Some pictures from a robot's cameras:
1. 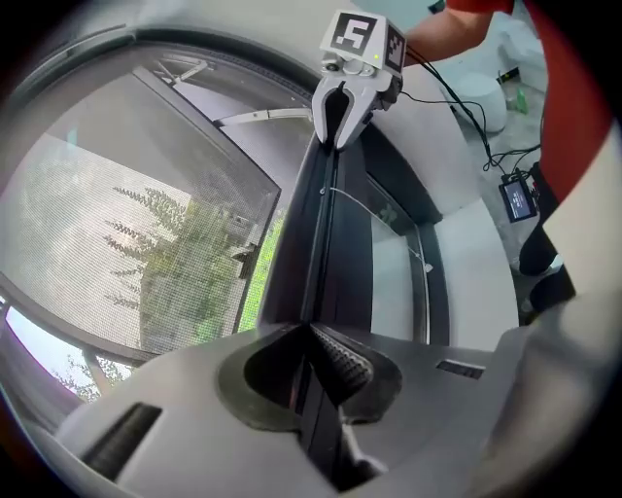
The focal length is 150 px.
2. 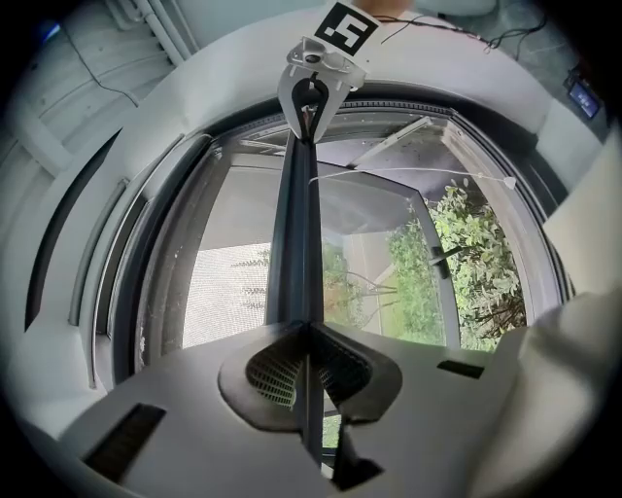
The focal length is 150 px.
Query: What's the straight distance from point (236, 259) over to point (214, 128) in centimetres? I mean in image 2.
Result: Around 43.2 cm, point to point.
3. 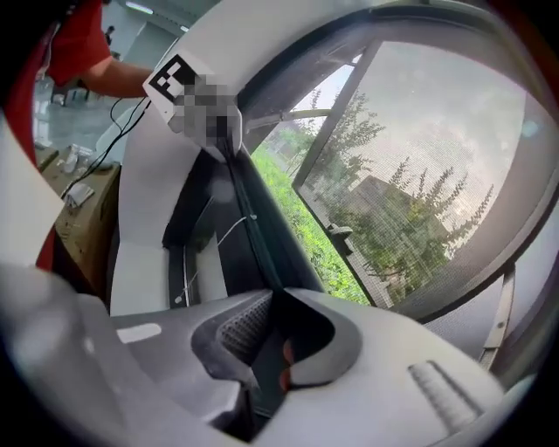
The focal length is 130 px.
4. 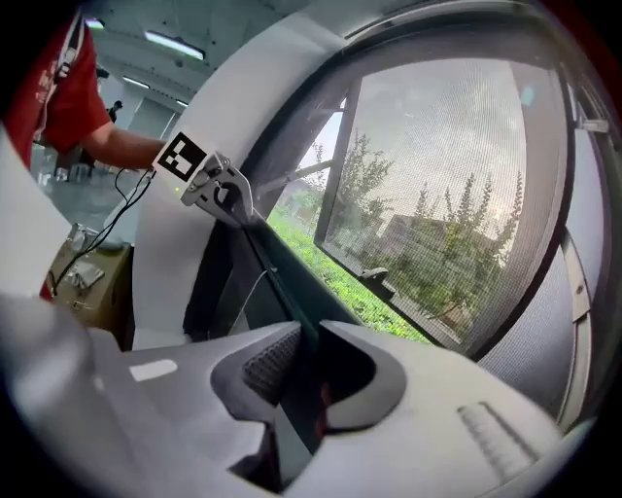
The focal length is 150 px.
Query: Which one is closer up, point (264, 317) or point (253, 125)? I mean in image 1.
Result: Point (264, 317) is closer.
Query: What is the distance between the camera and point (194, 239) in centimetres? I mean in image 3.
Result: Close to 64.5 cm.
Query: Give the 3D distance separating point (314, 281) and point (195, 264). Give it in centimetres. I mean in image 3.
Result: Just about 74.4 cm.
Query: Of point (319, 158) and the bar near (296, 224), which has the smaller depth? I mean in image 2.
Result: The bar near (296, 224) is nearer the lens.
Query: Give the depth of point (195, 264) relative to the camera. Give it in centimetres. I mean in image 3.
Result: Roughly 64.3 cm from the viewpoint.
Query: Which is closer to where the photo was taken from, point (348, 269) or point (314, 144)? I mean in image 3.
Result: The closer one is point (348, 269).
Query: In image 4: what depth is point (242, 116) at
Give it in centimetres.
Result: Depth: 32.8 cm.
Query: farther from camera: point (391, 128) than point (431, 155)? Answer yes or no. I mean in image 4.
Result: Yes
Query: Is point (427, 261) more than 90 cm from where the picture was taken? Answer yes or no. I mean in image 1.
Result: No
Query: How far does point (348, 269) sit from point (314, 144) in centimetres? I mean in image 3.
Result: They're about 48.8 cm apart.
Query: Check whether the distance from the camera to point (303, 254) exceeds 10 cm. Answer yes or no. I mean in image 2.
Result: Yes
